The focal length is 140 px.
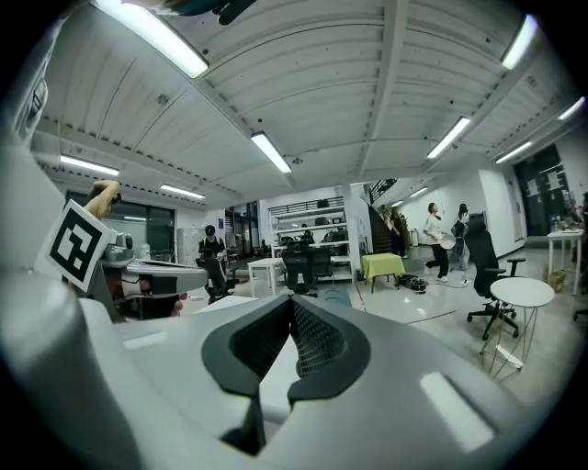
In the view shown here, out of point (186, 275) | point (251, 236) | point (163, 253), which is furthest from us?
point (251, 236)

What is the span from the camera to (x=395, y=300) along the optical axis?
185.8 centimetres

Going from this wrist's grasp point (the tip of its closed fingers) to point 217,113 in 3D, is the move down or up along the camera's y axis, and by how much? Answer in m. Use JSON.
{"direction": "up", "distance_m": 1.659}

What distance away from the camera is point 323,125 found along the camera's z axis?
191.4 cm

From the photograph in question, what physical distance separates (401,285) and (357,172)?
3014mm

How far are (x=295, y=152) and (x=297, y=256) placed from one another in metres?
2.068

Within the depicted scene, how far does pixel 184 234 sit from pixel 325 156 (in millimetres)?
4846

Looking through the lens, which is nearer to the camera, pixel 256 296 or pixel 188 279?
pixel 188 279

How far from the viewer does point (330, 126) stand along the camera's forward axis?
193.3 centimetres

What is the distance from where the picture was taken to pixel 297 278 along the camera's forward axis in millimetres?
2123

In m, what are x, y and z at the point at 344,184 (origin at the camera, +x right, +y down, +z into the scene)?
(1.517, -1.310, 3.697)

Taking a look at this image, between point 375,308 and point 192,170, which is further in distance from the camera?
point 192,170

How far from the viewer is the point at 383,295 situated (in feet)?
7.056

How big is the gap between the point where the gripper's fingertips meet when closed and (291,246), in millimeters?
2029

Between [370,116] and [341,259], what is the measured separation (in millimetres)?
3021

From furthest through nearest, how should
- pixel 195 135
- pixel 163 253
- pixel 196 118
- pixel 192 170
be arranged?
pixel 163 253 → pixel 192 170 → pixel 195 135 → pixel 196 118

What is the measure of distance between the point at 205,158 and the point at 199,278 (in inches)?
124.67

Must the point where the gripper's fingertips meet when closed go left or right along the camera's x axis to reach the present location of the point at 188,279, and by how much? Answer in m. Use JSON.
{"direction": "left", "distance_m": 0.119}

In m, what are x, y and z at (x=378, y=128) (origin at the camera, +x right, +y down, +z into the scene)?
(1.377, -1.596, 1.687)

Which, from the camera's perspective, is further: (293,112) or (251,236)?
(251,236)

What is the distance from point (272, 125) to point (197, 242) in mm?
4487

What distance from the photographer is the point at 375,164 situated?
3187mm

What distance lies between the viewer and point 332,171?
3596mm

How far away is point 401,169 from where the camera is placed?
319.7 centimetres

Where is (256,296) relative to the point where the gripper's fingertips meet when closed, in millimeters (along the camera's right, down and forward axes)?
(-766, 1418, 2767)

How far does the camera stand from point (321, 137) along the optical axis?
221.5 centimetres

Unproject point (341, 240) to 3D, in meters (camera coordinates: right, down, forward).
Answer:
(1.291, 0.259, 3.482)
